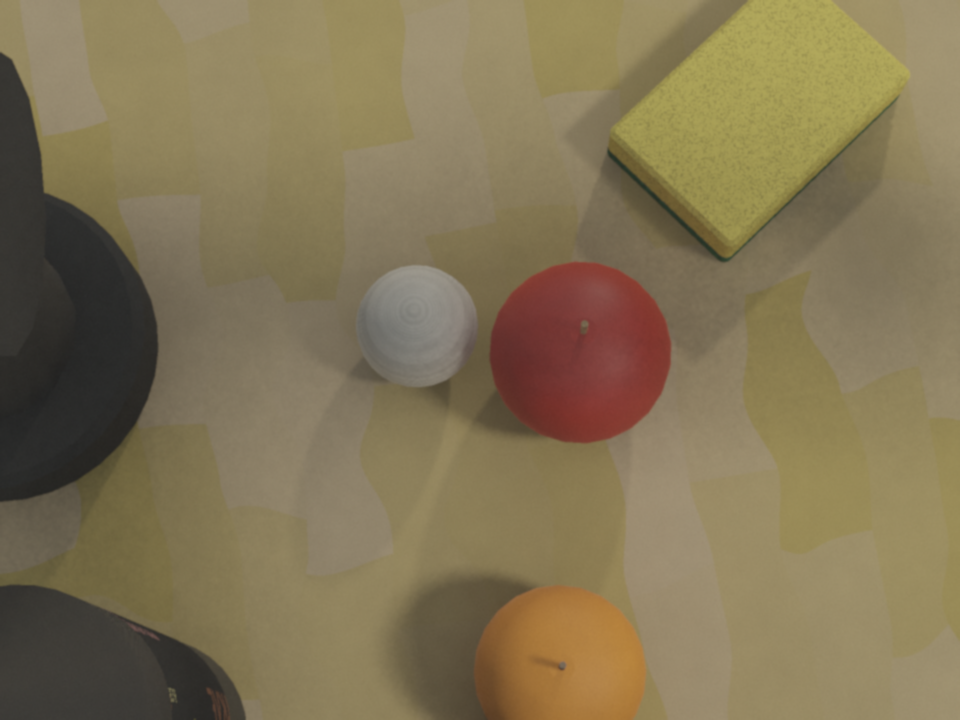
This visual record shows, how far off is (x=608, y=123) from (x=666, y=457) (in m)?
0.14

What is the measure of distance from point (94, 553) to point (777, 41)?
34.3 centimetres

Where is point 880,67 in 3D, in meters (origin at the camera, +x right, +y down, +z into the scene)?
(0.162, -0.118, 0.687)

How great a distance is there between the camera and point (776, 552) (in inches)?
26.16

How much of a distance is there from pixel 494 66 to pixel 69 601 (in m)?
0.33

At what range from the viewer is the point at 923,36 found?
0.72 metres

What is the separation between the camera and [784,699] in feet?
2.14

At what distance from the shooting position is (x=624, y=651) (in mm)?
607

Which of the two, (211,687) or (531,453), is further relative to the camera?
(531,453)

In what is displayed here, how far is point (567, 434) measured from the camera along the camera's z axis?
637mm

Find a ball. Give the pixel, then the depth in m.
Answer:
(417,326), 0.640 m

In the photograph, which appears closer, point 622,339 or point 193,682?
point 193,682

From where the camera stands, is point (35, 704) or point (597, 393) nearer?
point (35, 704)

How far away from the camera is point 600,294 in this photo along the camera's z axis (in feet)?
2.06

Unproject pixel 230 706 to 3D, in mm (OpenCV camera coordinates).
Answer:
(-91, 127, 621)

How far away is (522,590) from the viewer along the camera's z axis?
2.174 feet

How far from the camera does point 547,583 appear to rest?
66.3 centimetres

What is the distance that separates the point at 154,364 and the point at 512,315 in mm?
150
